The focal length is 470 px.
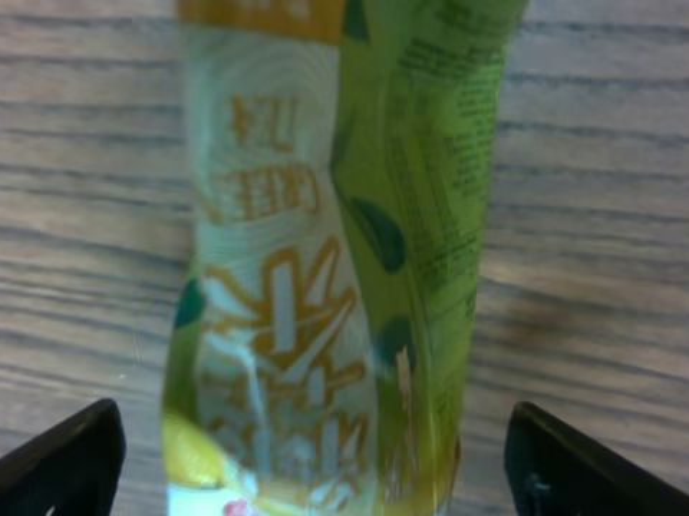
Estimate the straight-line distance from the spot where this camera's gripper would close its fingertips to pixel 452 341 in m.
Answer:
0.035

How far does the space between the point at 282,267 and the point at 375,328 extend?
2.0 centimetres

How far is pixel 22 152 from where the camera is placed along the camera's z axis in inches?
3.85

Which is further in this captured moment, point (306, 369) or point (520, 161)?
point (520, 161)

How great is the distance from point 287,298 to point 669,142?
3.25 inches

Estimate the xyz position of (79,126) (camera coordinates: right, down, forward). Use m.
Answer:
(-0.057, -0.028, 0.095)

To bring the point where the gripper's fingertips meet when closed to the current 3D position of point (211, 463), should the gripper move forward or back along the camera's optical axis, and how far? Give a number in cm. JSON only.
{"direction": "back", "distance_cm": 2.5}

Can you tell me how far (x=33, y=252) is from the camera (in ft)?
0.349

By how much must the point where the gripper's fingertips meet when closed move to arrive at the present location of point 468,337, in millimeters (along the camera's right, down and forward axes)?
(35, -16, 15)

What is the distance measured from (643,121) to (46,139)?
12.3cm

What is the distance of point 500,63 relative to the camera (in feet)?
0.296

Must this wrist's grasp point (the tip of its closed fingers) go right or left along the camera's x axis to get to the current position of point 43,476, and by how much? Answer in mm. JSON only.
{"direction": "left", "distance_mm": 38}

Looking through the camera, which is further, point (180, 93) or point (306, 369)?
point (180, 93)

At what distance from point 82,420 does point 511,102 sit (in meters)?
0.100

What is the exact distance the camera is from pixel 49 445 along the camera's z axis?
70 mm

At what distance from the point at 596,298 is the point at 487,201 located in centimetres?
3.5

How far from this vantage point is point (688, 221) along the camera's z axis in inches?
3.97

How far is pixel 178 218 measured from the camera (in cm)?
10.3

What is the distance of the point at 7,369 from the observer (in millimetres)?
119

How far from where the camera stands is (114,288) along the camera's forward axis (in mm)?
109

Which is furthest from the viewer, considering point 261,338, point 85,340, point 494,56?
point 85,340

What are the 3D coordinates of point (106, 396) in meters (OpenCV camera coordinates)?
(-0.064, 0.037, 0.121)

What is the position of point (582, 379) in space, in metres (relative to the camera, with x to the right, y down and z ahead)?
(0.057, 0.029, 0.115)

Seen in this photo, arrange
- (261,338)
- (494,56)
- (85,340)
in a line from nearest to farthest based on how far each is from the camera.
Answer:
(261,338) → (494,56) → (85,340)

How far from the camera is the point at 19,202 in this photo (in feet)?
0.334

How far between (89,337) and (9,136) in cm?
5.1
